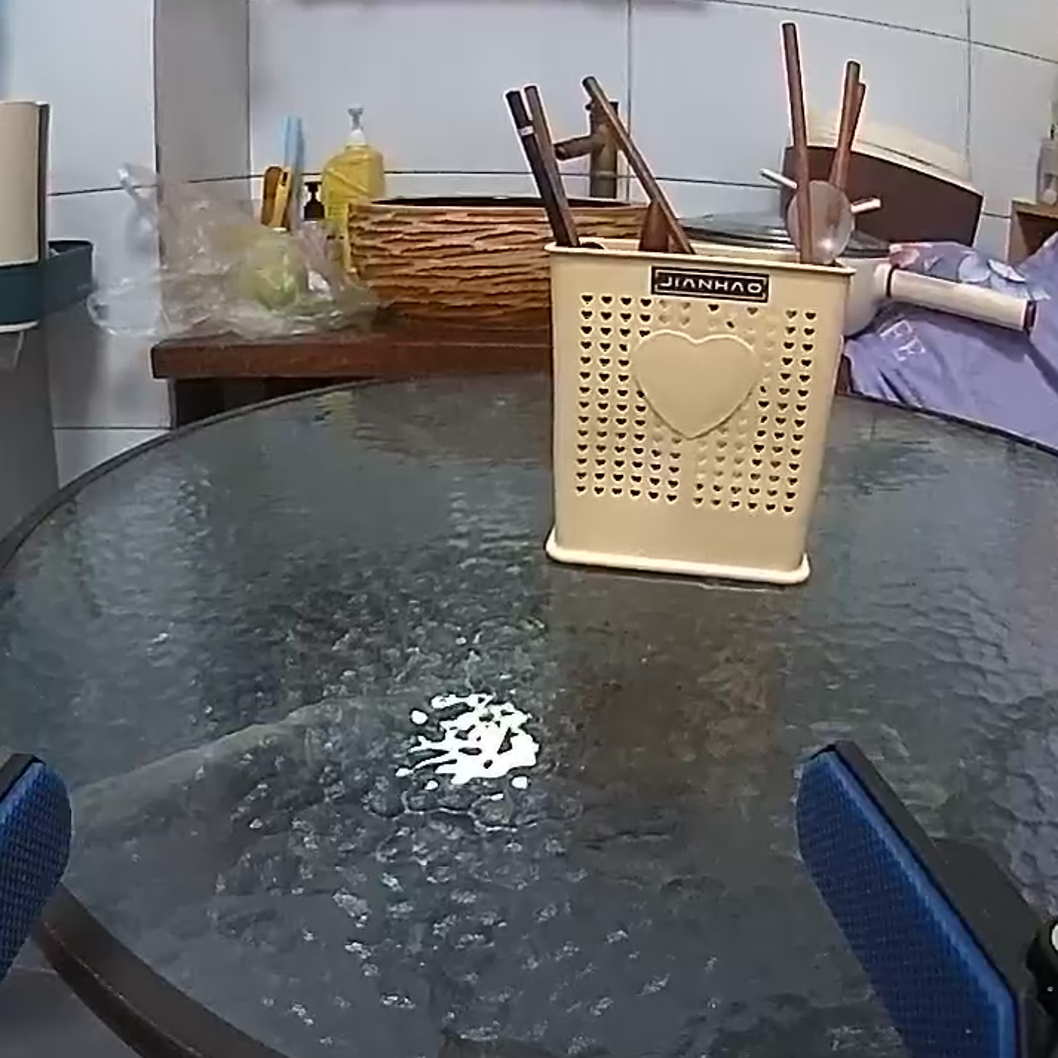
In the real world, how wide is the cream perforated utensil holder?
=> 0.129 m
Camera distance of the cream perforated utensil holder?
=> 0.399 m
